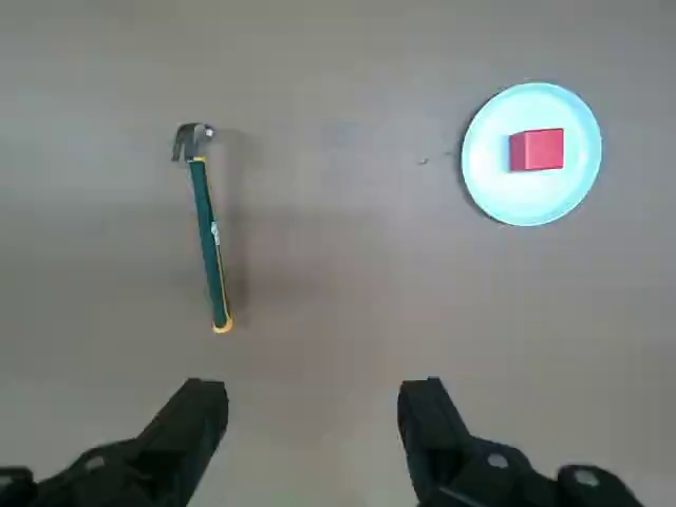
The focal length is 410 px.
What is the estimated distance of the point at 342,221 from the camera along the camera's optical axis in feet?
1.86

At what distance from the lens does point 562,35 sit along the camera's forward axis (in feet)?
1.71

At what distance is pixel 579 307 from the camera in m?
0.59

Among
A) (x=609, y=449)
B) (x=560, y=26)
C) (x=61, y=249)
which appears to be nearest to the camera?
(x=560, y=26)

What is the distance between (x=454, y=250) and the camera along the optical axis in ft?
1.89

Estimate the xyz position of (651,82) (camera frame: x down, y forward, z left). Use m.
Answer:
(-0.230, 0.531, -0.406)

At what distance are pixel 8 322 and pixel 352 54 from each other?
624mm

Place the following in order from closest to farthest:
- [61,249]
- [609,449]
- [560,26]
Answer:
[560,26], [61,249], [609,449]

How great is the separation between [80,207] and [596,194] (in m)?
0.71

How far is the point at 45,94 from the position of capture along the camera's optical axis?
53.7cm

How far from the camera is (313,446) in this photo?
0.63 m

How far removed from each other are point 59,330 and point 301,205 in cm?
40.6

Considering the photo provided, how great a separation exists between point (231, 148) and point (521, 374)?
20.85 inches

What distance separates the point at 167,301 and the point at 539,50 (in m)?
0.61

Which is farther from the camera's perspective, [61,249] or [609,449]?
[609,449]

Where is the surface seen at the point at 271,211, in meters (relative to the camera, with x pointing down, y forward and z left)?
(-0.064, 0.565, 0.096)

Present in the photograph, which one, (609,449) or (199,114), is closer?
(199,114)

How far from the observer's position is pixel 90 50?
526mm

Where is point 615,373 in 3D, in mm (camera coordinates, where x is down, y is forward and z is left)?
(173, 607, -411)

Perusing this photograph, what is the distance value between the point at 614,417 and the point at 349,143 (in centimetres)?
57.5

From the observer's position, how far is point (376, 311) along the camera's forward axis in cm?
59.1

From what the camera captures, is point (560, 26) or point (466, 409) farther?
point (466, 409)

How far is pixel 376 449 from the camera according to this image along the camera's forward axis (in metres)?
0.63
